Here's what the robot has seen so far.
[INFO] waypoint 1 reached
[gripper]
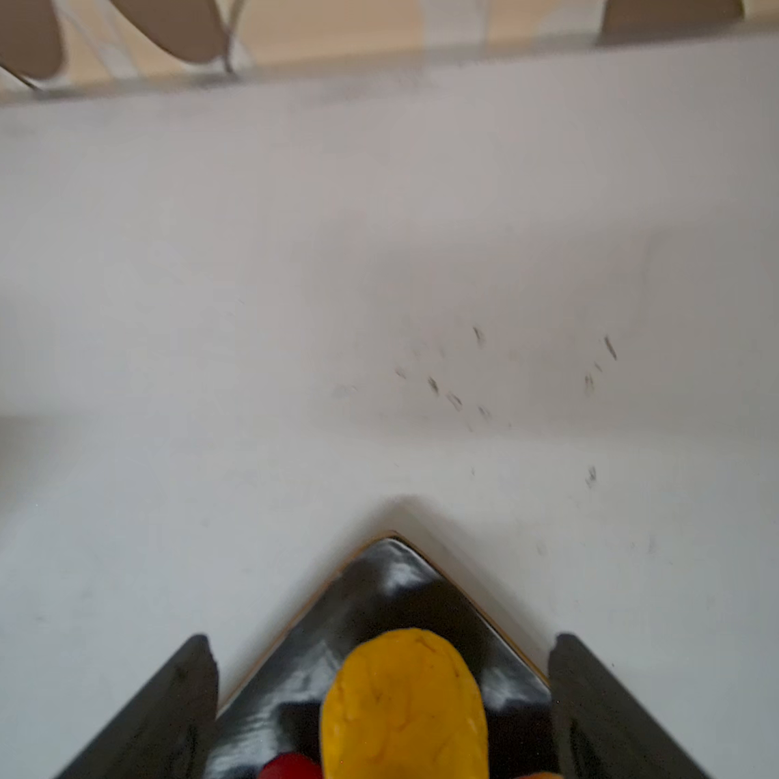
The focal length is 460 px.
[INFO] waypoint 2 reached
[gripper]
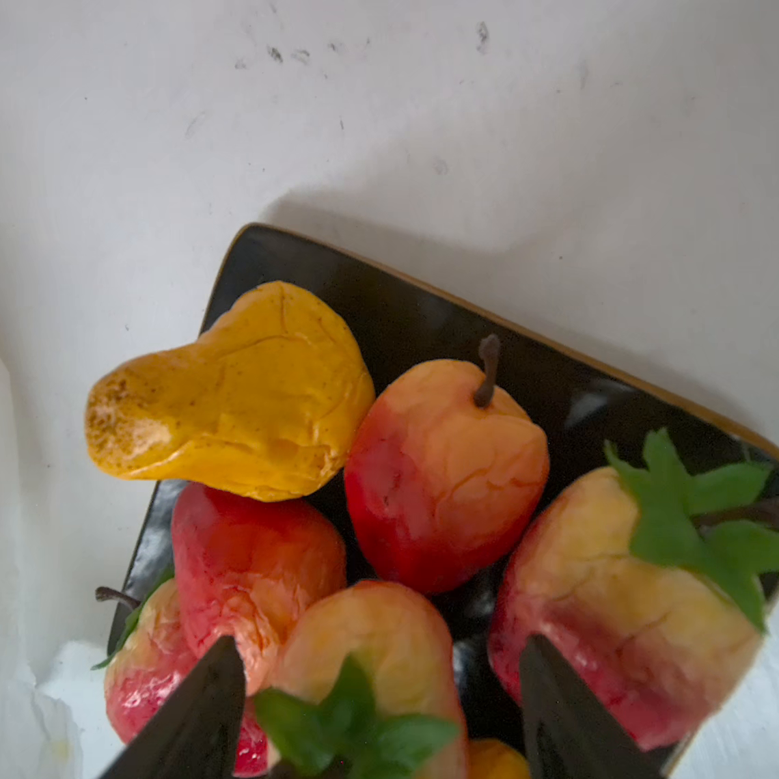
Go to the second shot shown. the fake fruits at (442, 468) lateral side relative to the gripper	right
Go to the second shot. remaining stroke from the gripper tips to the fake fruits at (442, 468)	1.4 inches
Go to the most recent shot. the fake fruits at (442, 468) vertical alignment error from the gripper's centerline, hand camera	up 0.8 inches
